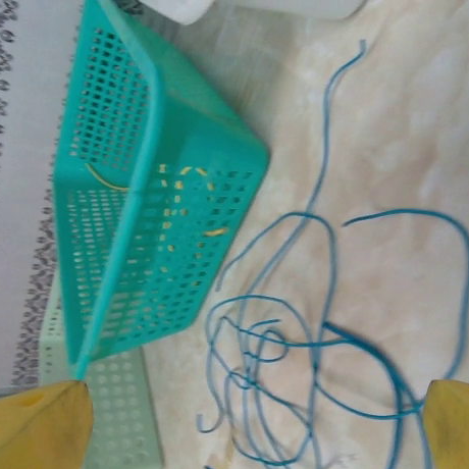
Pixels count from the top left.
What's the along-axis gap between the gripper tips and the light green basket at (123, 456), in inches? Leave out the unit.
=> 7.8
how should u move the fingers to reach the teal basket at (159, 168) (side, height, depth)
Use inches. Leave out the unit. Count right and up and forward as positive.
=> [-2.2, +0.5, +6.3]
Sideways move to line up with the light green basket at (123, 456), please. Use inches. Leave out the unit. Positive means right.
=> -5.2
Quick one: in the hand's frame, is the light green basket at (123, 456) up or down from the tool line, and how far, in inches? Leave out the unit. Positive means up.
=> -11.2
